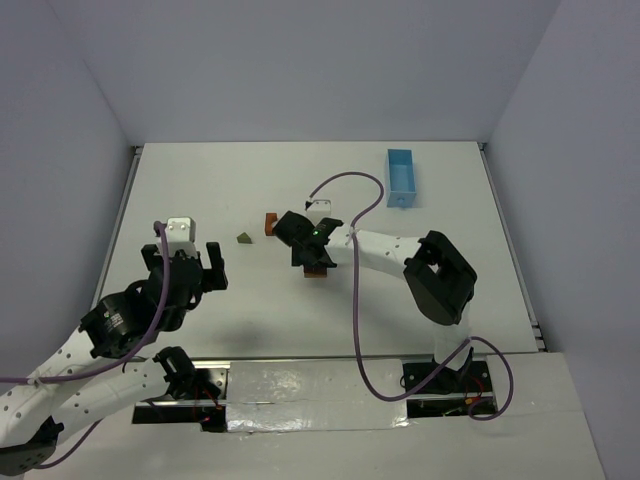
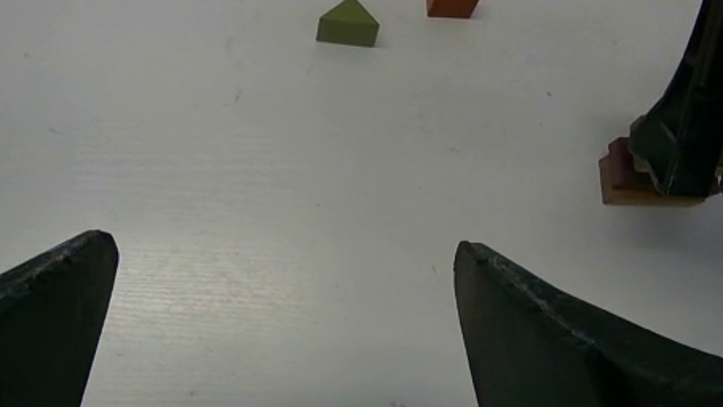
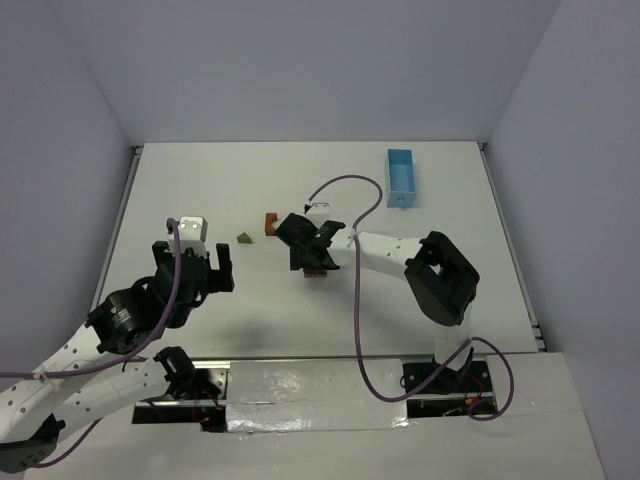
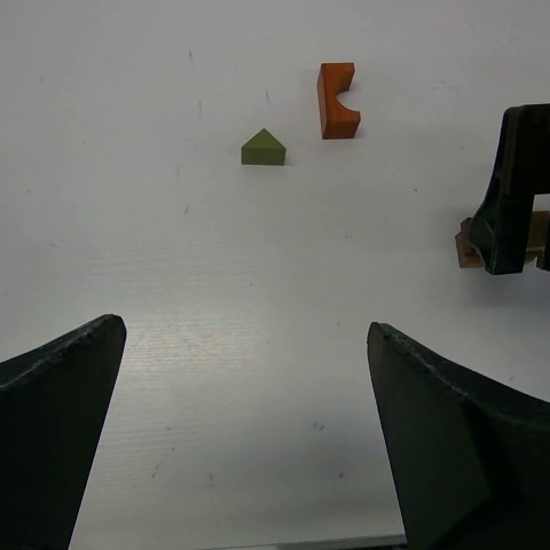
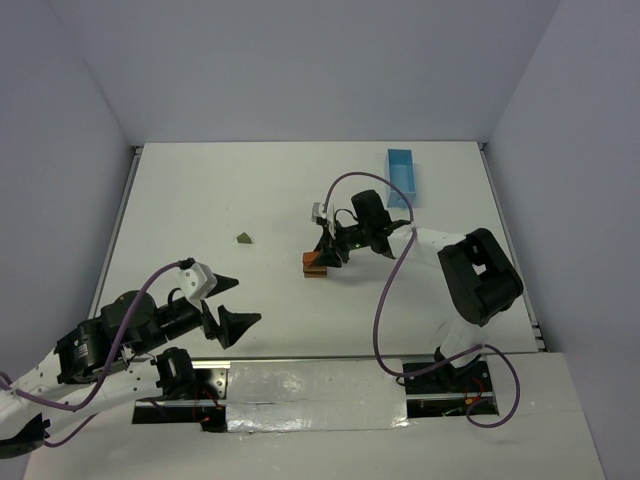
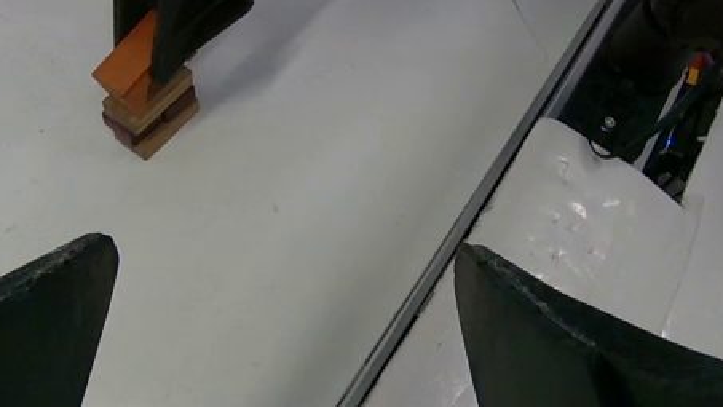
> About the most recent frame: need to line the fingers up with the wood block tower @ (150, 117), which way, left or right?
left
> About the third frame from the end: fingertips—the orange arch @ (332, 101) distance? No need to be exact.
12in
